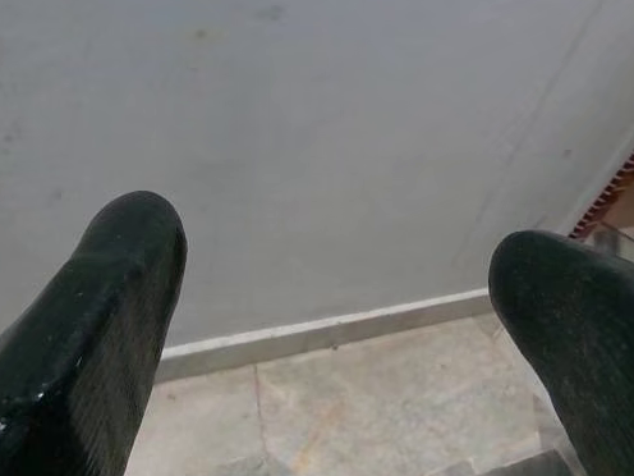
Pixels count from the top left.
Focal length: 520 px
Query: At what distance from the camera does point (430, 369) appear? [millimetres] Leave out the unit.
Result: 1118
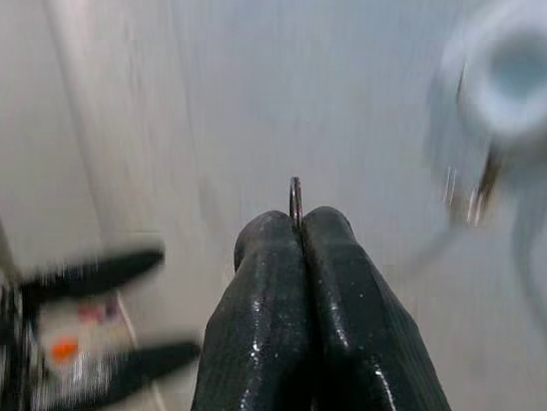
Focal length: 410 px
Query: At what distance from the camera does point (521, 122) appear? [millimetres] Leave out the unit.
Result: 101
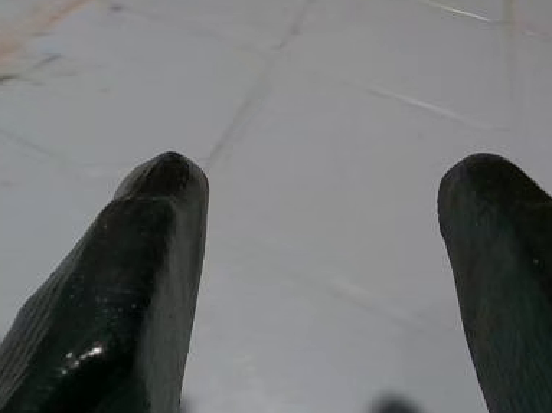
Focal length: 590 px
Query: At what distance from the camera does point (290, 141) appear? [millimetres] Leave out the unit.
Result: 231
